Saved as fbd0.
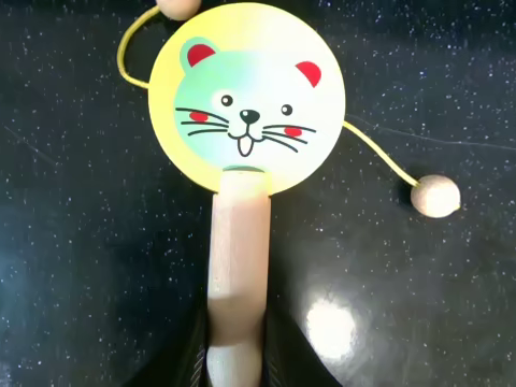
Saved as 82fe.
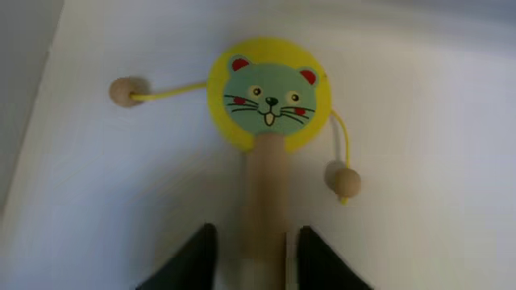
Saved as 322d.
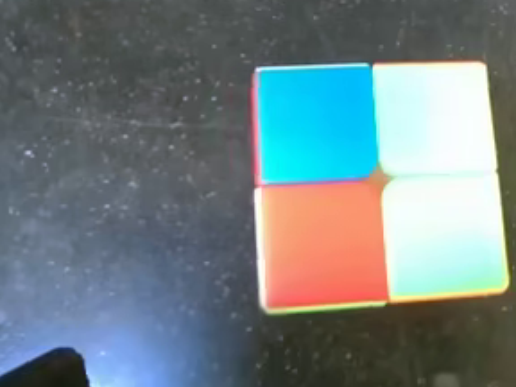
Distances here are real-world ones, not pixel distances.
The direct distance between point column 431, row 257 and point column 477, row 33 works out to 9.0 cm.
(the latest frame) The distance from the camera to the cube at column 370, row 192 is 11.5 cm.
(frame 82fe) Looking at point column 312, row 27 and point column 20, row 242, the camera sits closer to point column 20, row 242.
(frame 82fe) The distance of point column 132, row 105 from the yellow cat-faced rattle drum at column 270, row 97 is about 5.9 cm.
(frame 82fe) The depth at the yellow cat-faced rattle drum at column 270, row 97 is 9.5 cm.
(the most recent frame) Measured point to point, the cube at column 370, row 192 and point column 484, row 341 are 7.0 cm apart.
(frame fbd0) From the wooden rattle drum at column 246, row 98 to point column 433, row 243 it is 6.9 cm.
